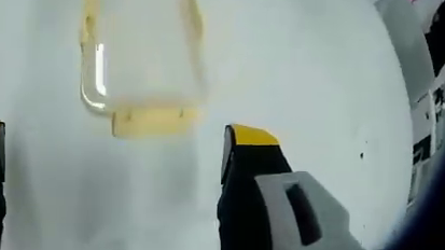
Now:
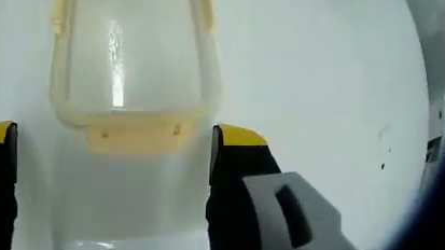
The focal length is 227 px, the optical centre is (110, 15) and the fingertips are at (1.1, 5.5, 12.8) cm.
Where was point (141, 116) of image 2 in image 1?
[156, 102]
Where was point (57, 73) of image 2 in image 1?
[86, 71]
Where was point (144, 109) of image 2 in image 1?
[160, 95]
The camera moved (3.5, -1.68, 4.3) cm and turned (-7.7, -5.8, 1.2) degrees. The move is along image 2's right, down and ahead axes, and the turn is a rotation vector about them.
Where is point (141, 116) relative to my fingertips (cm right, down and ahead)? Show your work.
Match in image 1: (156, 102)
Lens distortion: small
Corrected for the turn = (156, 102) rotated by (7.7, 5.8, -1.2) degrees = (180, 69)
Parallax in y = 69 − 116 = -47 px
Pixels from centre = 69 − 15 = 54 px
Depth = (focal length × move down − pixels from centre × move ahead) / parallax = (227 × (-1.68) − 54 × 4.3) / (-47) = (-381.36 − 232.2) / (-47) = -613.56 / (-47) = 13.1 cm
Right of the camera ≈ 1.9 cm
Down from the camera ≈ 6.2 cm
Offset = (right, down, depth) − fingertips = (1.9, 6.2, 13.1) − (1.1, 5.5, 12.8) = (0.8, 0.7, 0.3) cm
If I closed now, would that point be between the fingertips? yes
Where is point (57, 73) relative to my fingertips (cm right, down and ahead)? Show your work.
Match in image 1: (86, 71)
Lens distortion: small
Corrected for the turn = (86, 71) rotated by (7.7, 5.8, -1.2) degrees = (110, 39)
Parallax in x = 110 − 57 = 53 px
Pixels from centre = 110 − 110 = 0 px
Depth = (focal length × move right − pixels from centre × move ahead) / parallax = (227 × 3.5 − 0 × 4.3) / 53 = (794.5 − 0) / 53 = 794.5 / 53 = 15.0 cm
Right of the camera ≈ -3.6 cm
Down from the camera ≈ 4.0 cm
Offset = (right, down, depth) − fingertips = (-3.6, 4.0, 15.0) − (1.1, 5.5, 12.8) = (-4.7, -1.5, 2.2) cm
If I closed now, would that point be between the fingertips? no
